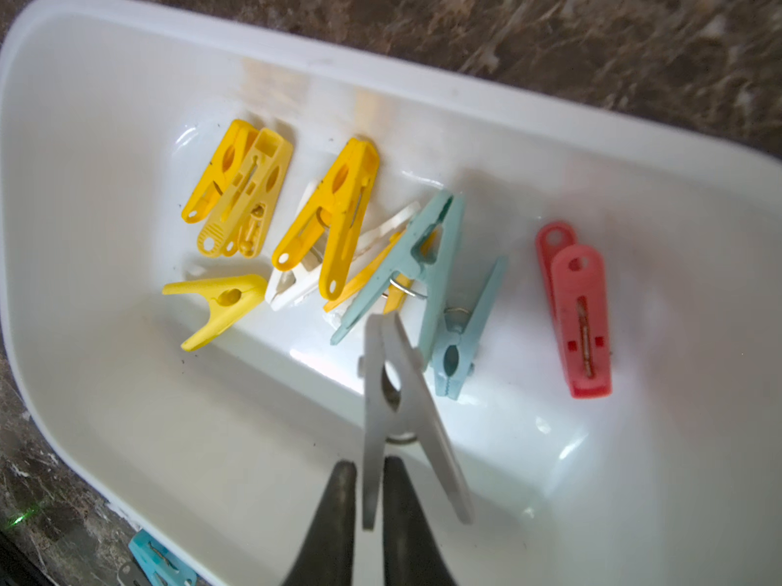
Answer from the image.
1. Does dragging the storage box at 153,429 rightward take it away from the middle of the image?
No.
2. Sliding the camera sideways to centre the storage box at 153,429, which way should it move, left or right?
Left.
